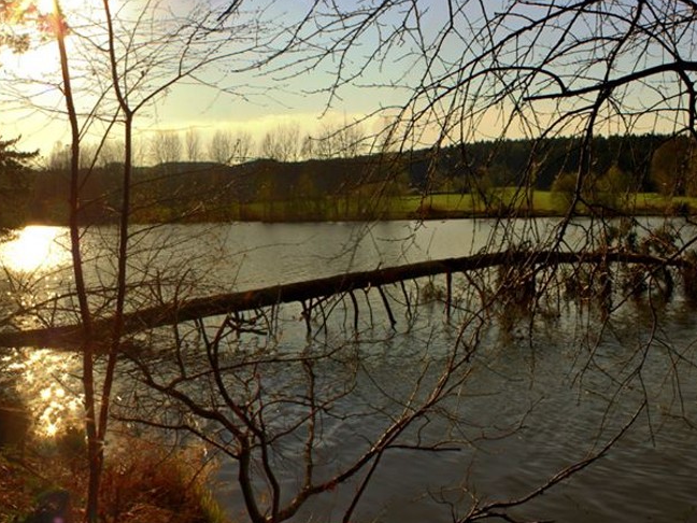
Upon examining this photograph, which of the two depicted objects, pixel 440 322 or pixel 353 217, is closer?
pixel 353 217

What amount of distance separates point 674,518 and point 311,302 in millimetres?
8497

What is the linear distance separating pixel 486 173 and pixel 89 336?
6.93 ft

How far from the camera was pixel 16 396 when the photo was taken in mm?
10550

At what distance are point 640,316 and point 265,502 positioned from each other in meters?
4.22

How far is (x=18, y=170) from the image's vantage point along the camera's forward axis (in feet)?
58.6

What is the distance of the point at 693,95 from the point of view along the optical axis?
2.81 m

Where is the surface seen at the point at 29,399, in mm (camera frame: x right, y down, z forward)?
(-4402, 1907, 10427)

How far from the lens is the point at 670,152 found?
3197 mm

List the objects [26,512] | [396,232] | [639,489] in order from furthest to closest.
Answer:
[639,489] > [26,512] > [396,232]

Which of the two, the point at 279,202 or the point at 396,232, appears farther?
the point at 279,202

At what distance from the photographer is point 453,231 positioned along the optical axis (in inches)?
1300

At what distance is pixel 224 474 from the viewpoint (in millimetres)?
8121

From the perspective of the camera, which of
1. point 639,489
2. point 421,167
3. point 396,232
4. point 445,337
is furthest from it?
point 445,337

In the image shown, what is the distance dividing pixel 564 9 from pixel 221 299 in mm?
6890

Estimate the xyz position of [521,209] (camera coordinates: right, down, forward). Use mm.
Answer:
(642, -194, 2833)

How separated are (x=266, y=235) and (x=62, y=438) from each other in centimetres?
2861

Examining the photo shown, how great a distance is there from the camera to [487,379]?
11.7 metres

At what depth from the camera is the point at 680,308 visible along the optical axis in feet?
60.3

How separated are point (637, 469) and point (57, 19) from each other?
7426mm

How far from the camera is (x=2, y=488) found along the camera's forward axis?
5766 mm

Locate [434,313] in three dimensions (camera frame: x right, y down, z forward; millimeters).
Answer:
(1982, 1212, 17642)

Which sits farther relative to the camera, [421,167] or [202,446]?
[202,446]
